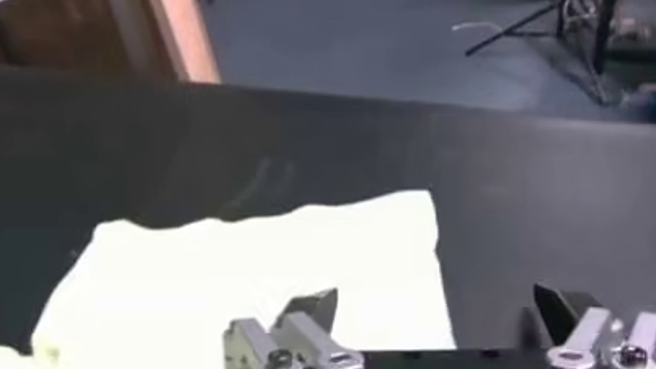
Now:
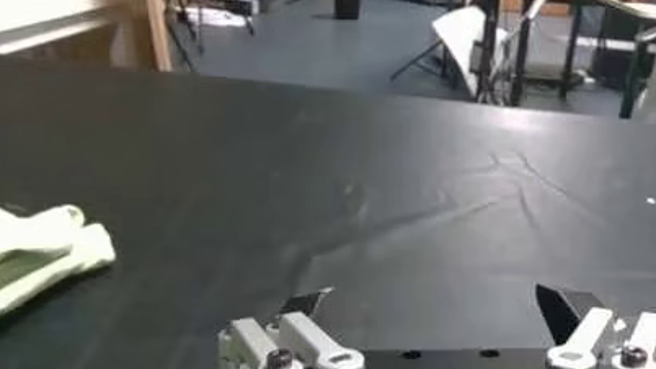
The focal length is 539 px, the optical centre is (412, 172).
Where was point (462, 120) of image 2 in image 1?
[555, 167]
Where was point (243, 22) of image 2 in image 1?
out of view
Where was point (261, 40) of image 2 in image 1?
out of view
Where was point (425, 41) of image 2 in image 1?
out of view
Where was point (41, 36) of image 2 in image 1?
out of view
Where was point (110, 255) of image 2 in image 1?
out of view
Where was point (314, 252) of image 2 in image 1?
out of view
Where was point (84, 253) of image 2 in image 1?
out of view
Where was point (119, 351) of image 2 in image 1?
out of view
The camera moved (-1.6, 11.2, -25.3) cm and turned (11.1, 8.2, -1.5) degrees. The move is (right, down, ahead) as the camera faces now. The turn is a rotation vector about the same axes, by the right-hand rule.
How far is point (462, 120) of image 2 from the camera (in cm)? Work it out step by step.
Same point in image 1: (555, 167)
Lens distortion: small
With the camera's turn undone = (555, 167) rotated by (-11.1, -8.2, 1.5) degrees = (475, 274)
Disparity in y = 274 - 120 = 154 px
Pixels from centre = 274 - 172 = 102 px
Depth = (focal length · move down - pixels from centre · move ahead) / disparity = (539 · 11.2 - 102 · (-25.3)) / 154 = (6036.8 - (-2580.6)) / 154 = 8617.4 / 154 = 56.0 cm
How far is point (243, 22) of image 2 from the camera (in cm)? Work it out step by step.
Same point in image 1: out of view, so can't triangulate
Estimated depth ≈ 458.0 cm
